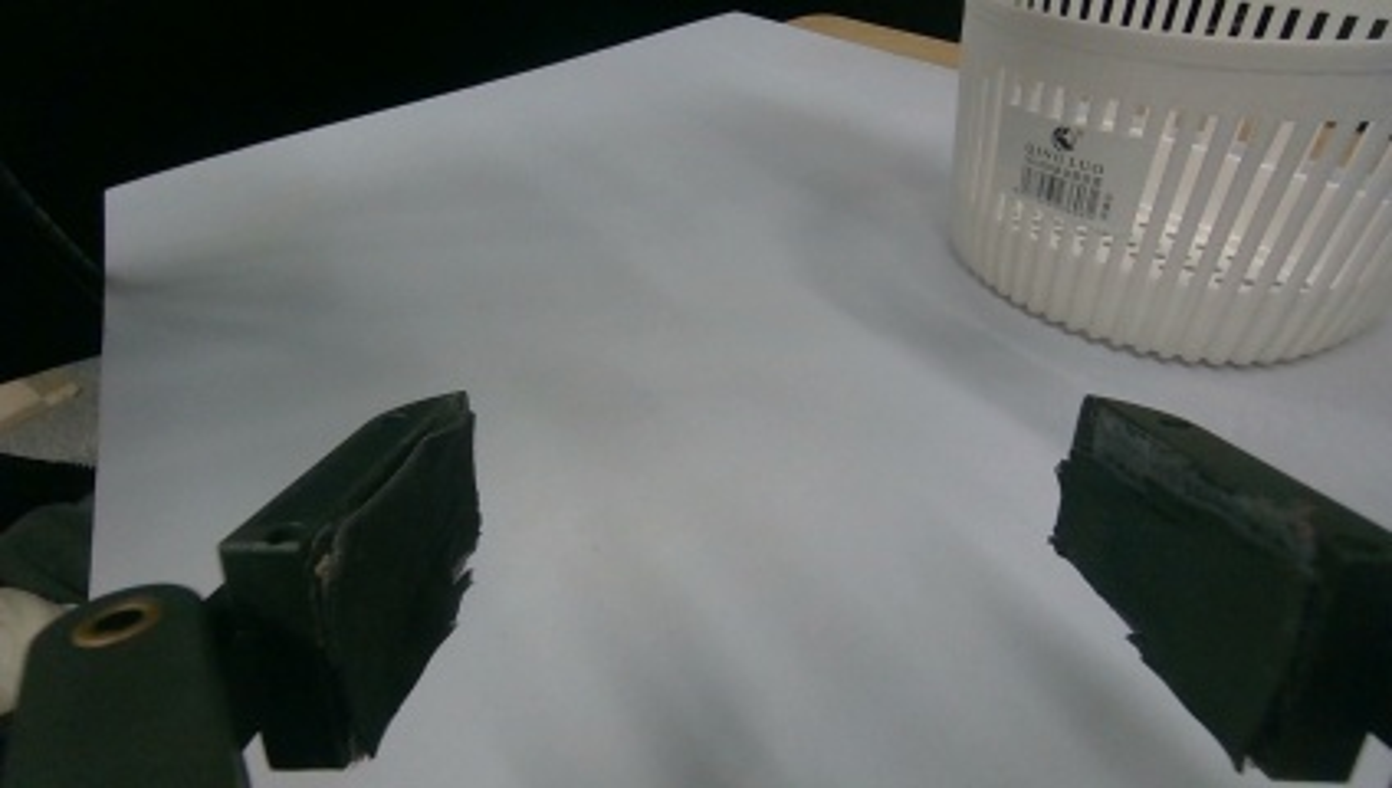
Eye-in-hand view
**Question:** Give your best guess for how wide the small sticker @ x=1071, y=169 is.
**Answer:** 26 millimetres.

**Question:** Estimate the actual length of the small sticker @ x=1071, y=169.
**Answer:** 46 millimetres.

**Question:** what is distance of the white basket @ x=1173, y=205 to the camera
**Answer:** 205 millimetres.

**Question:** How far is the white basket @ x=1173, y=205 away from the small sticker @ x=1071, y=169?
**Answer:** 30 millimetres.

